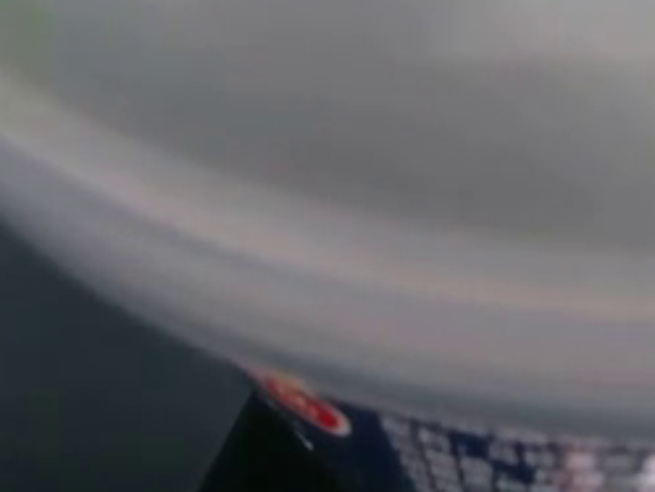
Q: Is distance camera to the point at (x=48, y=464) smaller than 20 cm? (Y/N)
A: N
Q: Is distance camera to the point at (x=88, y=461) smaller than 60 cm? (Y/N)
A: Y
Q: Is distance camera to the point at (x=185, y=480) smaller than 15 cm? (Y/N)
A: N
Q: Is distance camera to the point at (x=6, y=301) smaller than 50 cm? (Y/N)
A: Y
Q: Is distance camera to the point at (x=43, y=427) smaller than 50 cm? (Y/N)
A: Y
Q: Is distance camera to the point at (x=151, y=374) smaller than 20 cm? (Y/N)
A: N
